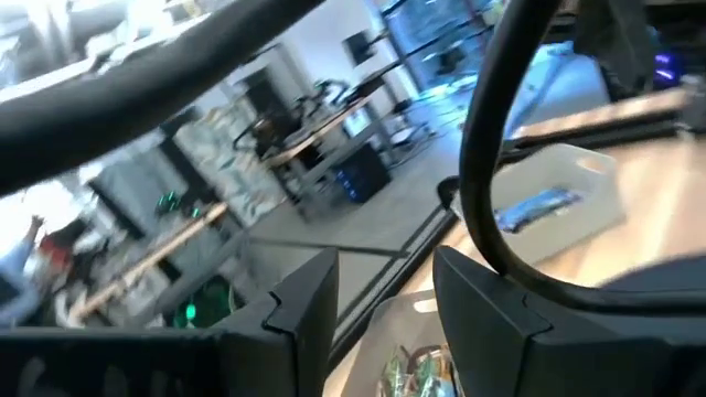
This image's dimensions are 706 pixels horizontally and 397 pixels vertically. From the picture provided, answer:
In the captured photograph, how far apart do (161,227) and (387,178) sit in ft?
7.160

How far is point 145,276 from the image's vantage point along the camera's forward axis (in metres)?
2.605

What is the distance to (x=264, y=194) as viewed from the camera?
14.376 ft

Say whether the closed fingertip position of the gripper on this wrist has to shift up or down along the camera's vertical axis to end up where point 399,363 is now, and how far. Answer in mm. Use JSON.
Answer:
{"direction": "down", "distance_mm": 167}

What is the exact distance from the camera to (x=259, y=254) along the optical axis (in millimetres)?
3763

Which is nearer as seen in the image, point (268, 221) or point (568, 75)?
point (568, 75)

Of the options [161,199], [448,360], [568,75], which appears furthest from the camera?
[568,75]

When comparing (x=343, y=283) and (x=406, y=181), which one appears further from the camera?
(x=406, y=181)

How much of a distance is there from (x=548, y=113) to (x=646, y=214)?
9.816 ft

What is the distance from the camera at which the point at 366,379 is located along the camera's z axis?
388mm

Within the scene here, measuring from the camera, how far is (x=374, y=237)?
110.51 inches

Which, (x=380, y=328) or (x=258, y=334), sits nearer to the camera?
(x=258, y=334)

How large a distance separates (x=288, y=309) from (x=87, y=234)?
3.680 meters

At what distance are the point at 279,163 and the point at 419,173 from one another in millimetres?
1373

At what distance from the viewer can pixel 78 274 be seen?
8.750 feet

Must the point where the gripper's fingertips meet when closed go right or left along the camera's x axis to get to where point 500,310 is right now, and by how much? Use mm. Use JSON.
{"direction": "right", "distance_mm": 17}

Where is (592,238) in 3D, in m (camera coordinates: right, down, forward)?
(0.313, 0.048, 0.466)

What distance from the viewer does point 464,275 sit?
0.273 ft

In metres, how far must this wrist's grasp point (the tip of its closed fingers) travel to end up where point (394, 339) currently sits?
0.349

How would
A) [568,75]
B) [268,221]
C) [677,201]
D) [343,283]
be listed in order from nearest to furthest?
[677,201]
[343,283]
[568,75]
[268,221]

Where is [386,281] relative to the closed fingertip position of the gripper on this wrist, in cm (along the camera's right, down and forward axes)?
(4.2, 11.4, 48.6)

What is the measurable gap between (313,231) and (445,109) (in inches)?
98.82

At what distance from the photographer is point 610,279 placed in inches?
15.60

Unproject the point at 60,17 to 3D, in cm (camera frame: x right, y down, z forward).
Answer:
(-297.7, -186.7, 356.7)

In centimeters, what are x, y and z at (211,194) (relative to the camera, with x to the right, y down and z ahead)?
(-140.2, -7.3, 347.0)

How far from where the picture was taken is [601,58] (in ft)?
0.724

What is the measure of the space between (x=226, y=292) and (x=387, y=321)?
2427 millimetres
